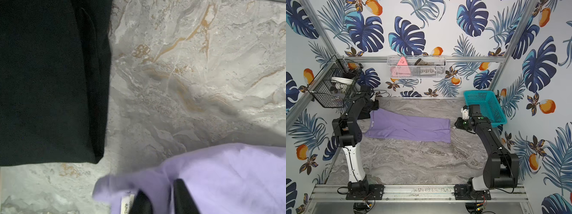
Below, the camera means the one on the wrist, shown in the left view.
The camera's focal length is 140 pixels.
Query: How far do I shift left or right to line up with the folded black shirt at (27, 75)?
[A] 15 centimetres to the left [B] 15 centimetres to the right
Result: [A]
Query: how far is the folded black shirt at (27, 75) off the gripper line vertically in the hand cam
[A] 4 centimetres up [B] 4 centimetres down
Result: [A]
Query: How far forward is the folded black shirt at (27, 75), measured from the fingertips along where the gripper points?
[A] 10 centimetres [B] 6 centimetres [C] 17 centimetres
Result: [A]
